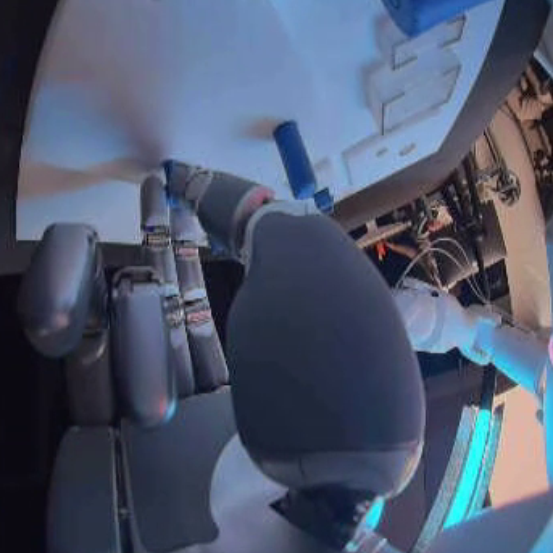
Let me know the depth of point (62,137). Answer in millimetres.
Approximately 61 mm
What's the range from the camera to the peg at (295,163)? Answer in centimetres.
Approximately 12.5 cm
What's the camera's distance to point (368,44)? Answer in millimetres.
Approximately 95 mm
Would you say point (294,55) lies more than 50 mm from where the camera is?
Yes
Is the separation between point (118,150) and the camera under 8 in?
Yes
